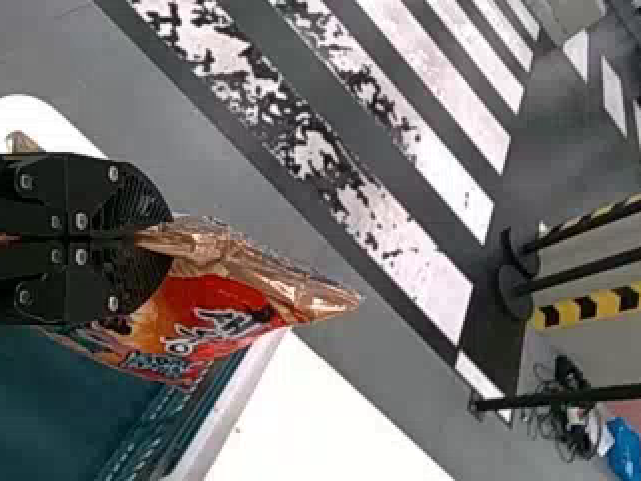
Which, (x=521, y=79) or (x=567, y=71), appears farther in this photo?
(x=567, y=71)

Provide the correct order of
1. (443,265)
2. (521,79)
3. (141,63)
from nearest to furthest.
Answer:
(141,63), (443,265), (521,79)

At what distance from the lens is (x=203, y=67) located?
1668mm

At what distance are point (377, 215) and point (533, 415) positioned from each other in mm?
1285

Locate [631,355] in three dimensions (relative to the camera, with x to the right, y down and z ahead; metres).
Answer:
(1.634, 0.607, 2.335)

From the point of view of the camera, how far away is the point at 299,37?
2.134 meters

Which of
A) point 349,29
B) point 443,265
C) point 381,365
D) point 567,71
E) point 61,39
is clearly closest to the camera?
point 61,39

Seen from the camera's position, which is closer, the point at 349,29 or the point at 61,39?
the point at 61,39

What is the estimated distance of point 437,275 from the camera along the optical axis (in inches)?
83.55

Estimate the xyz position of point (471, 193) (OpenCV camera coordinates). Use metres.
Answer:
(0.904, -0.283, 2.643)

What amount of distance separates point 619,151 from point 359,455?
6115 millimetres

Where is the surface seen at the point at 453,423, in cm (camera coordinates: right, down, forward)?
(55.0, 76.1, 181.9)

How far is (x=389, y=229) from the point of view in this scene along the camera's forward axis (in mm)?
2017

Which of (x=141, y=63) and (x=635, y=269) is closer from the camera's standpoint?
(x=141, y=63)

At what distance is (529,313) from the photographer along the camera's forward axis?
2.458 metres

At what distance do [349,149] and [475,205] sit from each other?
986 millimetres

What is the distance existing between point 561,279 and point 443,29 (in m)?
2.143

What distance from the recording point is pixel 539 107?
4.053 meters

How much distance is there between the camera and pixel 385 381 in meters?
1.669

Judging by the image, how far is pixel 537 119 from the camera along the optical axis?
3901mm

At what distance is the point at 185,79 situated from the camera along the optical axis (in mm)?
1590

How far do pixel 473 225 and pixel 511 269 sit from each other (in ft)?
1.076

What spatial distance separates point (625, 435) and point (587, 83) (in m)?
4.675
